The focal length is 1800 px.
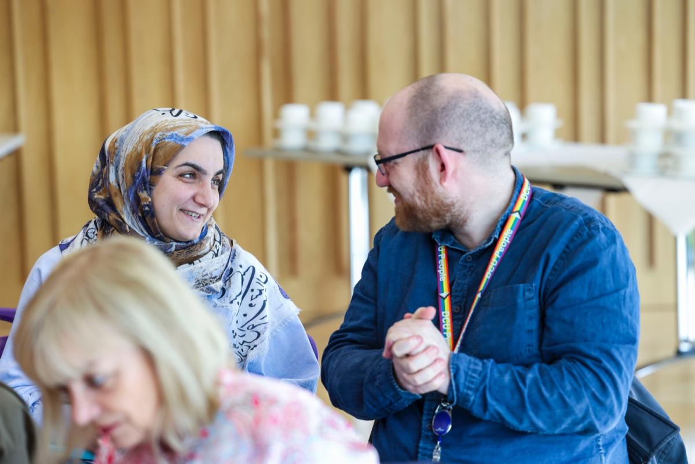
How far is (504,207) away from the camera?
3773mm

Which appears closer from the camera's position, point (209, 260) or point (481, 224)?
point (481, 224)

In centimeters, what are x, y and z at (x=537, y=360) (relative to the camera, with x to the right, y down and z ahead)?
(37, 25, 347)

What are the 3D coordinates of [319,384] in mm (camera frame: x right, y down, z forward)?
(-133, 718, 8500)

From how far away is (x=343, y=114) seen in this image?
9.87 metres

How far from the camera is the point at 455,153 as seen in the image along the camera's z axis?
12.3 ft

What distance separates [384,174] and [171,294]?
1.87m

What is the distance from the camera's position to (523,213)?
12.1 feet

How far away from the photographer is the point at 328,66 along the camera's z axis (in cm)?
1115

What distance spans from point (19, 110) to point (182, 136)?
6740mm

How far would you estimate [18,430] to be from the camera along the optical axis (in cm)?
286

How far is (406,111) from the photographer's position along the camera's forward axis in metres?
3.79

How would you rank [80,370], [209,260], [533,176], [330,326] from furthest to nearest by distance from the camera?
[330,326] → [533,176] → [209,260] → [80,370]

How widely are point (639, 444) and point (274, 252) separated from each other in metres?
7.74

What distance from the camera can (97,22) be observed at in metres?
11.1

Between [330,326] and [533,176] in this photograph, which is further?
[330,326]

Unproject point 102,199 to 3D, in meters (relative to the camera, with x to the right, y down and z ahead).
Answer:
(-0.64, -0.08, 4.71)

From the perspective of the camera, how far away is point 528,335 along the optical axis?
3473 millimetres

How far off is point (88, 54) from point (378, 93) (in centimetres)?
180

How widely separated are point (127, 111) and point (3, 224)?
1047mm

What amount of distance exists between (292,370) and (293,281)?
7.05 m

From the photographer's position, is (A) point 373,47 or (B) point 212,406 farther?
(A) point 373,47

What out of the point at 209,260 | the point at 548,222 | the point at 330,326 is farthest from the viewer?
the point at 330,326
